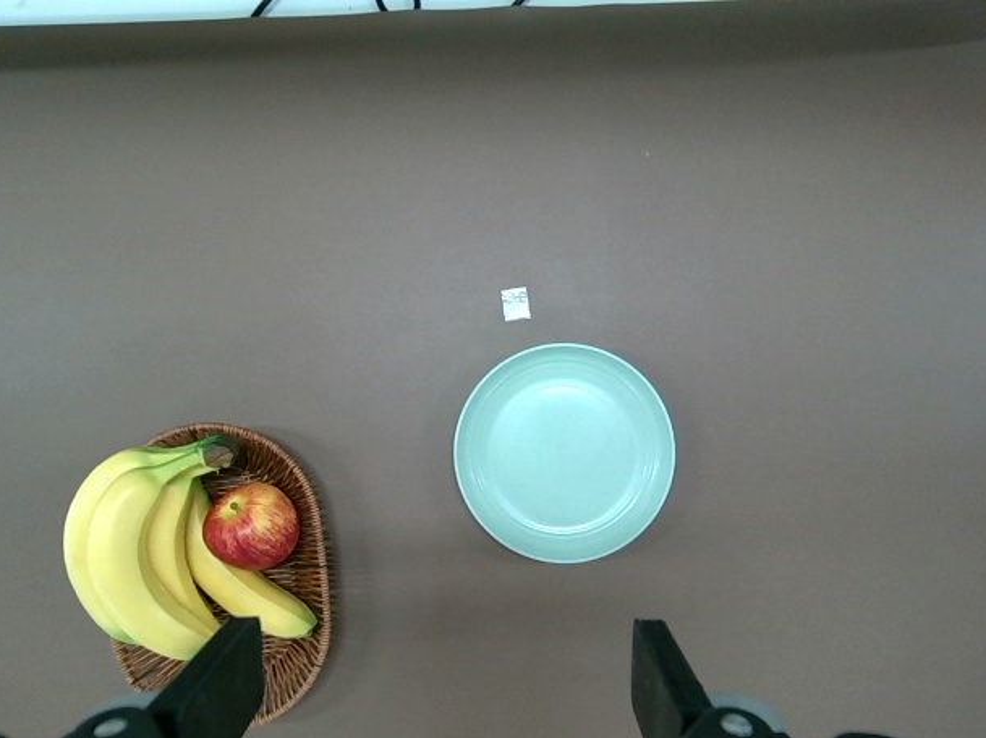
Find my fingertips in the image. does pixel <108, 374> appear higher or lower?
Higher.

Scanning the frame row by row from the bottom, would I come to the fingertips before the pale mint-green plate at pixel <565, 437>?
Yes.

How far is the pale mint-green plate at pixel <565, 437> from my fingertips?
About 424 millimeters.

